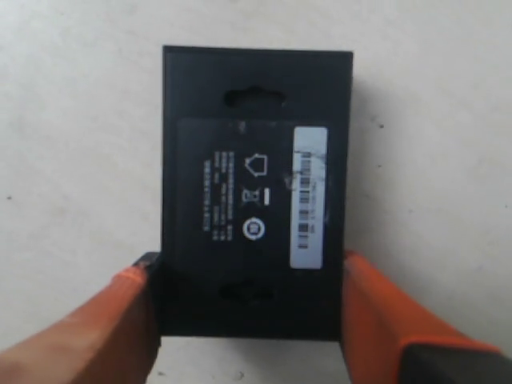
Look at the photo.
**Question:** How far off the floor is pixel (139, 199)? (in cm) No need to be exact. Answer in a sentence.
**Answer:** Its height is 0 cm.

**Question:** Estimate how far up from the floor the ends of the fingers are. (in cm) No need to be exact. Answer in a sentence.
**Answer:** The drop is 2 cm.

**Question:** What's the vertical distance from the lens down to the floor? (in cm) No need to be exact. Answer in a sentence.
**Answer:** The camera is at 13 cm.

